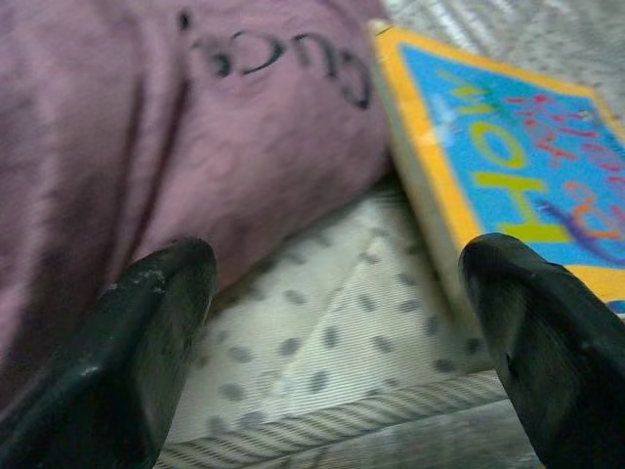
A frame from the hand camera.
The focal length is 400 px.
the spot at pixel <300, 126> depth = 0.124 m
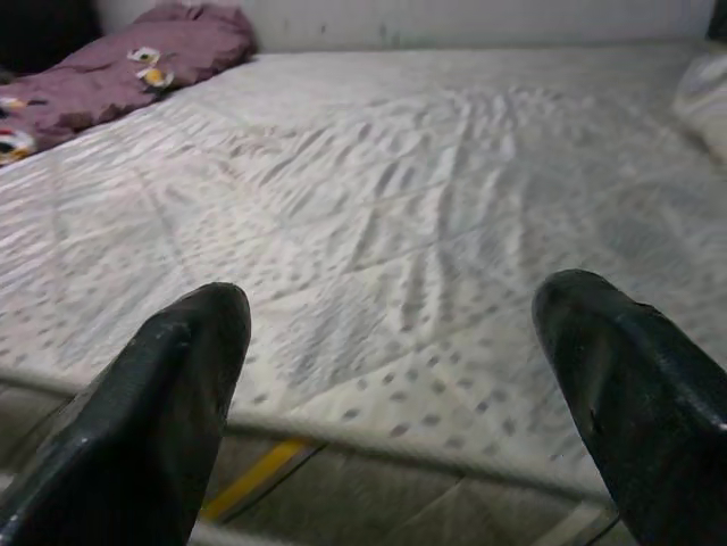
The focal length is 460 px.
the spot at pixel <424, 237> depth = 0.420 m
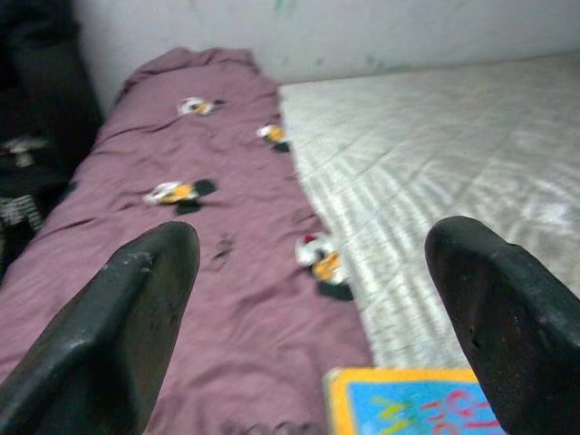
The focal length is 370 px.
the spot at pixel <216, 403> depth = 0.323 m
